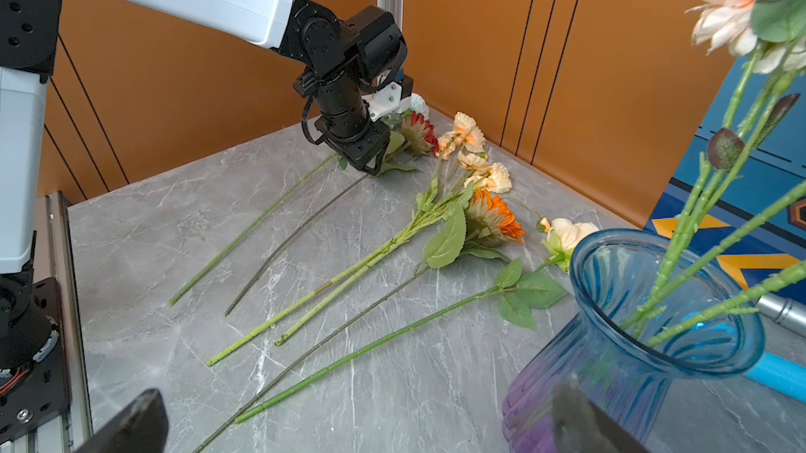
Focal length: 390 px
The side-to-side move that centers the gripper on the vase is 169 mm to the right.
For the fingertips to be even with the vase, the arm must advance 115 mm.
